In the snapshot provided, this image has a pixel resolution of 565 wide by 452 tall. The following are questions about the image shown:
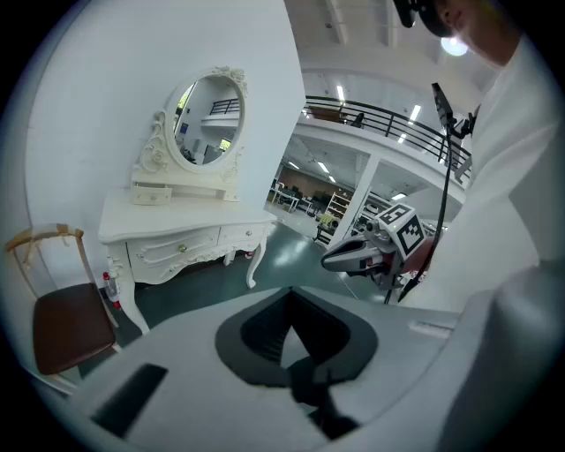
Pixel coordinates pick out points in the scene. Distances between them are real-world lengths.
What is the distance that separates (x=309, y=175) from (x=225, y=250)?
5827 mm

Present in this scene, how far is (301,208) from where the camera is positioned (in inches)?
241.87

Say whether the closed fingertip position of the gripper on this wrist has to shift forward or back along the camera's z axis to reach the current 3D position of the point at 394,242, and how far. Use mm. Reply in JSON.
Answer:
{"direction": "forward", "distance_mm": 74}

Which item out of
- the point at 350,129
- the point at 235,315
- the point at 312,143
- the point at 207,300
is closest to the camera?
the point at 235,315

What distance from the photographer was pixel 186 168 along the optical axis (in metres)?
0.659

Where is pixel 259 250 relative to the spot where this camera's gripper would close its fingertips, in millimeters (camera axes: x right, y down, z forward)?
(-210, 154, 957)

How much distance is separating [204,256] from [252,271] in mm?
611

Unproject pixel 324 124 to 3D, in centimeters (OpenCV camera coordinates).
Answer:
(103.3, -263.7, 290.9)

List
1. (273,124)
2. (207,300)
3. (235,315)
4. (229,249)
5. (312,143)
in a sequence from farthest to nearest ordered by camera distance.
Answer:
(312,143), (273,124), (207,300), (229,249), (235,315)

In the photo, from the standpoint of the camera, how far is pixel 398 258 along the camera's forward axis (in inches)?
7.16

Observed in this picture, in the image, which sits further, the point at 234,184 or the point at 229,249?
the point at 234,184

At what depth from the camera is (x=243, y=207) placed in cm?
95.4

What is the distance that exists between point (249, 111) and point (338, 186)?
18.435ft

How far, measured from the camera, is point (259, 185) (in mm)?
1375

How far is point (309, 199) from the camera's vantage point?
6021mm

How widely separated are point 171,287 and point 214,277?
41.0 cm

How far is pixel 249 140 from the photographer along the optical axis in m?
0.955

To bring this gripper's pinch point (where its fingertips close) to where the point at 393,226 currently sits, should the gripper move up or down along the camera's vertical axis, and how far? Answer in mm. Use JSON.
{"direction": "up", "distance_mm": 51}

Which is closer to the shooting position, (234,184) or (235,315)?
(235,315)

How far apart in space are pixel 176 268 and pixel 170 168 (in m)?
0.556

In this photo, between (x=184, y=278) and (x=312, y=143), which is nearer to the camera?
(x=184, y=278)

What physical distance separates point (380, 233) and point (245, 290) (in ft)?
4.254

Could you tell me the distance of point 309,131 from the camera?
3211 mm

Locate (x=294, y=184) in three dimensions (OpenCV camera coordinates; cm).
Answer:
(45.6, -193.3, 610.0)

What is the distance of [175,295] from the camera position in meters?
0.809

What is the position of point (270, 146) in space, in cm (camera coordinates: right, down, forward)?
(-14.0, -78.3, 120.2)

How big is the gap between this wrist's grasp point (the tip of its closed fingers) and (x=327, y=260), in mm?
140
